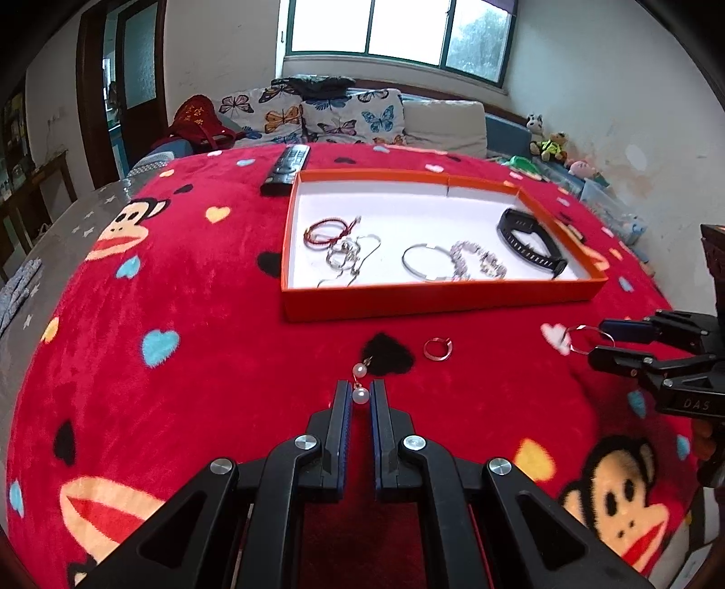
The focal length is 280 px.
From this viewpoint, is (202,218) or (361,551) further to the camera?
(202,218)

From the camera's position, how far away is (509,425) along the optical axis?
0.458ft

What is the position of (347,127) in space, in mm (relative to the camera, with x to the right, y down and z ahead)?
(-88, -1059, 1322)

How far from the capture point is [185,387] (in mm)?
136

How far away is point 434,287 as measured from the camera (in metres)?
0.171

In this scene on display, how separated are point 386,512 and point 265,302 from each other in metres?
0.151

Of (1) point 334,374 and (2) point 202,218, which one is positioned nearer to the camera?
(1) point 334,374

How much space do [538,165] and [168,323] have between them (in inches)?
90.49

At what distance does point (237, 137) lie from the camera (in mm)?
1204

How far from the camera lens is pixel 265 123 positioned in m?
1.238

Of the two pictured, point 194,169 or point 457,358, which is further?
point 194,169

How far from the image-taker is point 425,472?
0.069 m

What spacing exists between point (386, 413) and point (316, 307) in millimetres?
93

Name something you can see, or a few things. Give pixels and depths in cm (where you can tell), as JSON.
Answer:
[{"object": "red monkey-print blanket", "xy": [181, 281], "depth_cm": 19.0}, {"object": "black remote", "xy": [287, 170], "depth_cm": 30.2}, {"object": "black watch band", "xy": [530, 242]}, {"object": "orange tray", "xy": [434, 297], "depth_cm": 17.9}, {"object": "pearl earring", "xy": [360, 385]}, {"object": "red cord bracelet", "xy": [328, 231]}]

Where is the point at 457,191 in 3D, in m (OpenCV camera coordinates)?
(0.120, -0.157, 0.316)

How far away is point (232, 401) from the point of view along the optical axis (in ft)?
0.445

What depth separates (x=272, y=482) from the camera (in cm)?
6.1

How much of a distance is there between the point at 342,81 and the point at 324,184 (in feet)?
5.096
